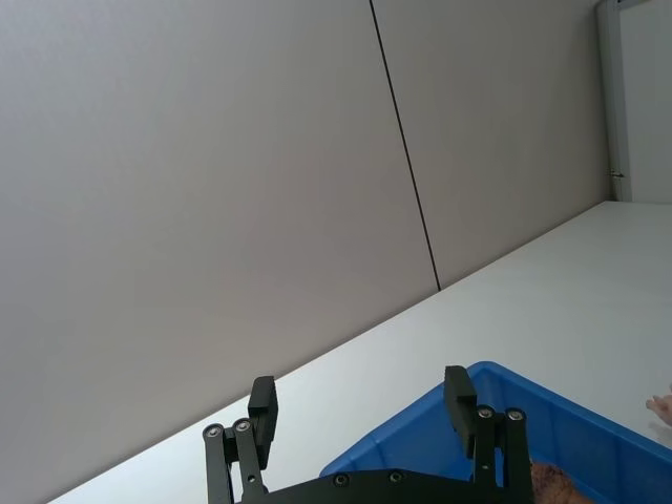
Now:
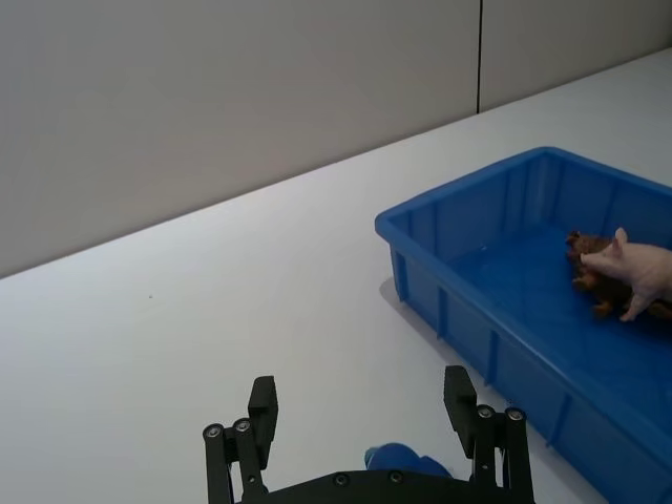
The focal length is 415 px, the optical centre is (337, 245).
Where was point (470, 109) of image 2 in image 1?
[432, 286]
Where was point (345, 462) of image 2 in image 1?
out of view
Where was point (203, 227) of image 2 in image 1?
[174, 460]
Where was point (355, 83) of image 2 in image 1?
[315, 289]
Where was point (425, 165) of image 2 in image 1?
[391, 359]
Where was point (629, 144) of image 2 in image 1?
[582, 314]
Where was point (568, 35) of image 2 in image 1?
[508, 206]
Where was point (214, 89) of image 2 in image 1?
[182, 323]
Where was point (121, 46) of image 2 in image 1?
[94, 306]
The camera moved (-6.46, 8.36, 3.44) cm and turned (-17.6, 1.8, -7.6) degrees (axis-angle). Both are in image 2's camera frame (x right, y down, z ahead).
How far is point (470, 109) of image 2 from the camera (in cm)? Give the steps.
Match in image 1: (432, 286)
Lens distortion: small
Corrected for the turn = (432, 286) rotated by (17.6, -1.8, 7.6) degrees = (422, 169)
Disparity in y = 169 - 109 = 60 px
Pixels from centre = 169 - 245 = -76 px
Depth = (focal length × move down - pixels from centre × move ahead) / disparity = (415 × 8.36 - (-76) × 3.44) / 60 = (3469.4 - (-261.44)) / 60 = 3730.84 / 60 = 62.2 cm
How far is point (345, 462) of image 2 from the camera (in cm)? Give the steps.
Match in image 1: out of view, so can't triangulate
Estimated depth ≈ 22.9 cm
